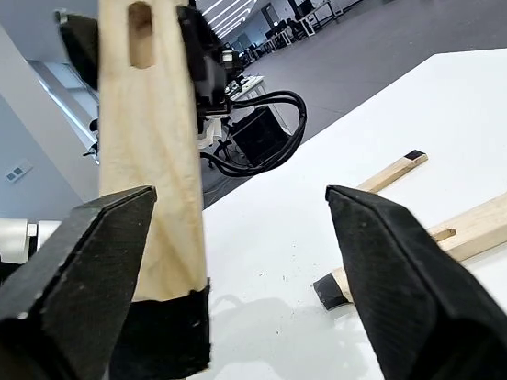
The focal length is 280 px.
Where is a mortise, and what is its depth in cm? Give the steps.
Location: (140, 42)
Endpoints: (139, 1), (141, 68)
Apparent size = √((141 − 139)² + (68 − 1)²) = 67 px
Real size ≈ 4.2 cm
Distance = focal length × real size / apparent size = 280 × 4.2 / 67 = 17.6 cm
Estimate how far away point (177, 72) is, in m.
0.155
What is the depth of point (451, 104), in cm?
47.1
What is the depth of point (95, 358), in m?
0.065
